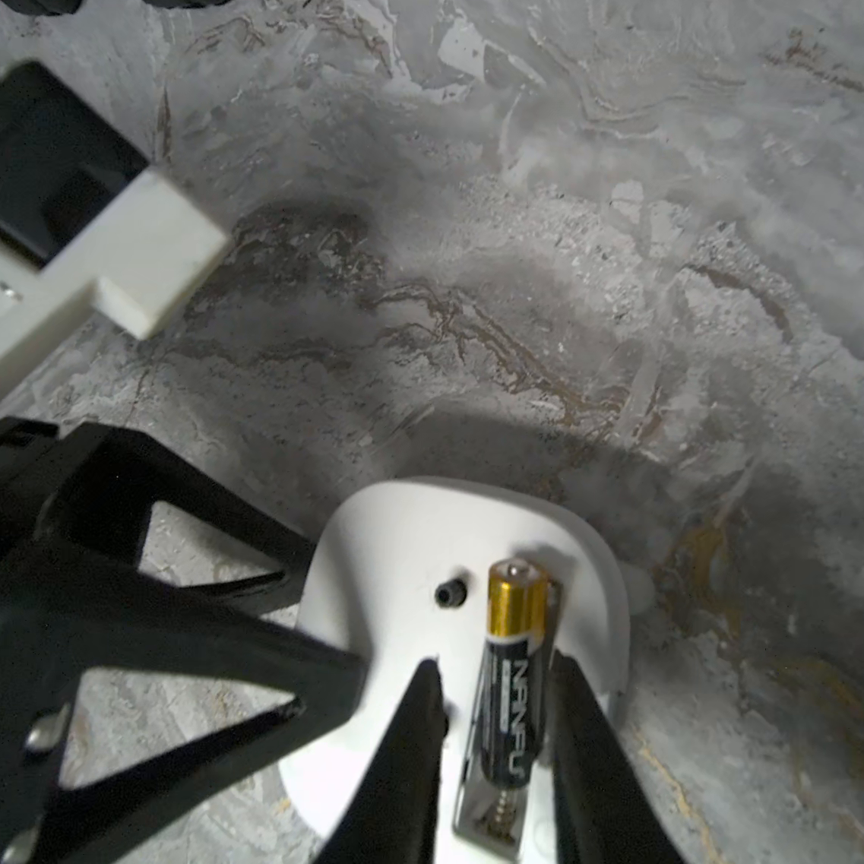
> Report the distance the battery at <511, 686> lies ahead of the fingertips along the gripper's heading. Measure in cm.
0.7
